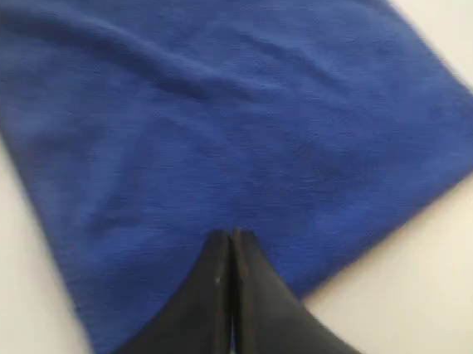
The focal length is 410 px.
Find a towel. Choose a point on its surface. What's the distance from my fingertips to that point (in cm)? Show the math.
Where the fingertips would meet: at (230, 260), depth ≈ 12.0 cm
Towel: at (211, 95), depth ≈ 25.7 cm
Ahead = object depth - fingertip depth = 25.7 - 12.0 = 13.7 cm
Right of the fingertips ≈ -1.0 cm
Down from the fingertips ≈ -6.7 cm
Straight-line distance = √(ahead² + right² + down²) = √(13.7² + (-1.0)² + (-6.7)²) = 15.3 cm
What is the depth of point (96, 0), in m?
0.274
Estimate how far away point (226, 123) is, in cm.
25.1
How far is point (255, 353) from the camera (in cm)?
6.2
